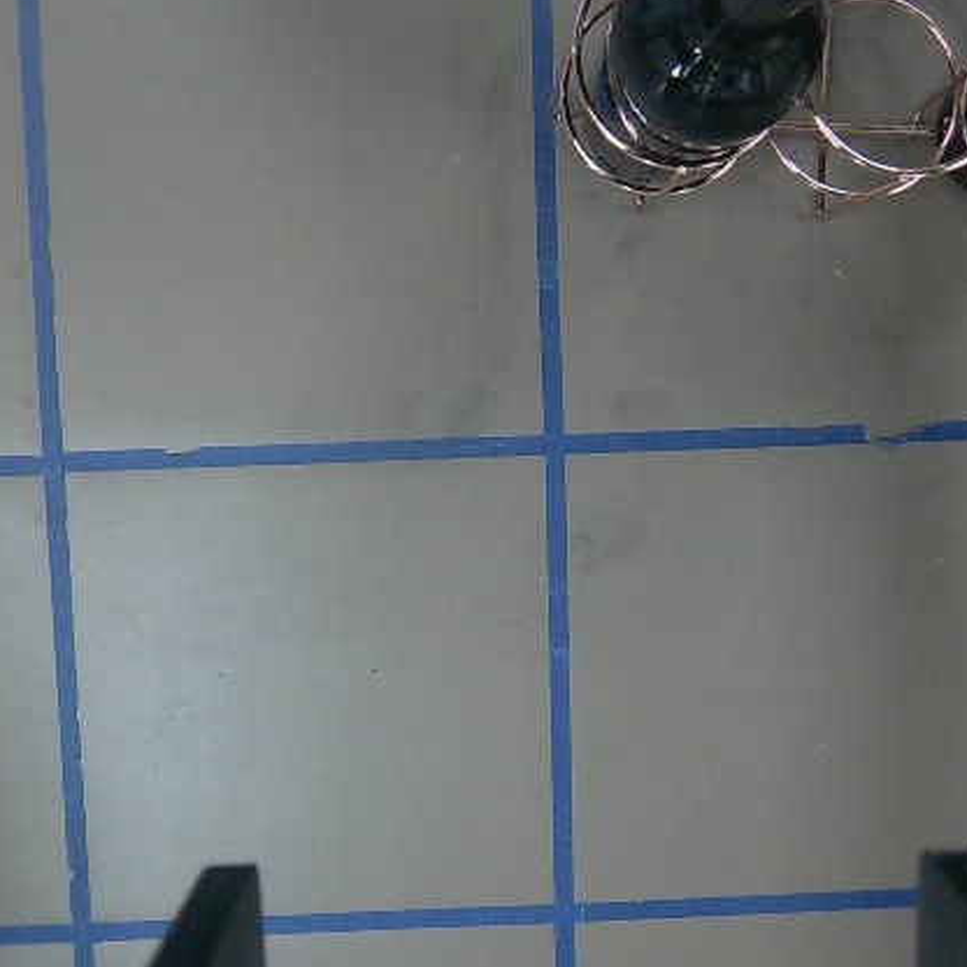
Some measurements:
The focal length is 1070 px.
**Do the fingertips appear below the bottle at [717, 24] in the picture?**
Yes.

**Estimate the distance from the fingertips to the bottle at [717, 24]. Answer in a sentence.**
The gap is 26.7 cm.

